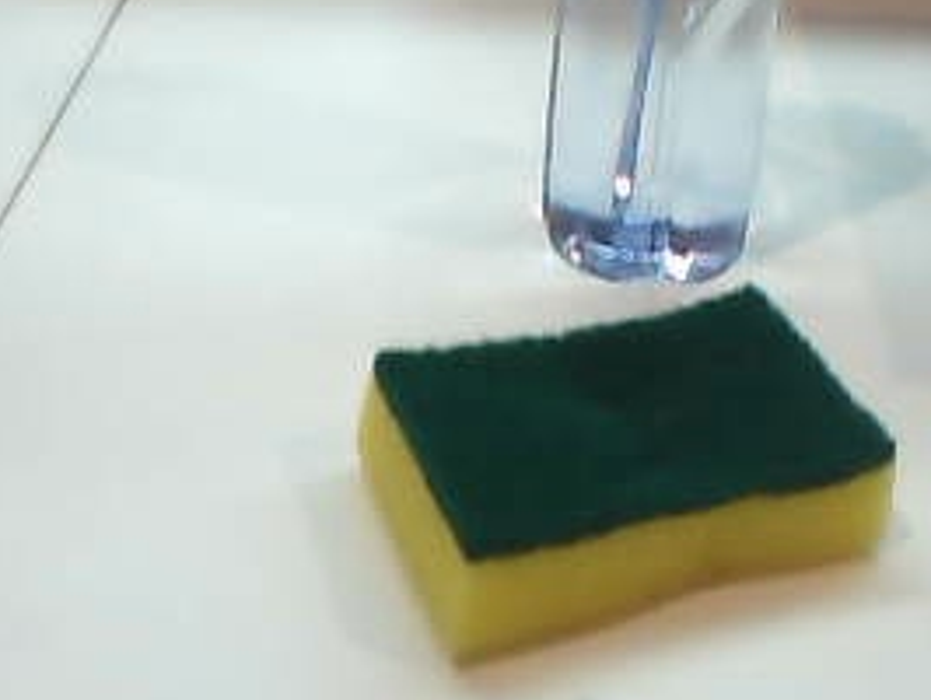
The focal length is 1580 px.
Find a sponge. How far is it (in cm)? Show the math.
Location: (579, 477)
Opposite edges: (387, 516), (846, 392)
Apparent span = sqrt((846 - 387)^2 + (516 - 392)^2) = 475 px
True span: about 10.8 cm
Depth = focal length * true span / apparent span = 1580 * 10.8 / 475 = 35.9 cm
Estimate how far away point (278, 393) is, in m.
0.398
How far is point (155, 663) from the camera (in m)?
0.318
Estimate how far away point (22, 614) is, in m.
0.326
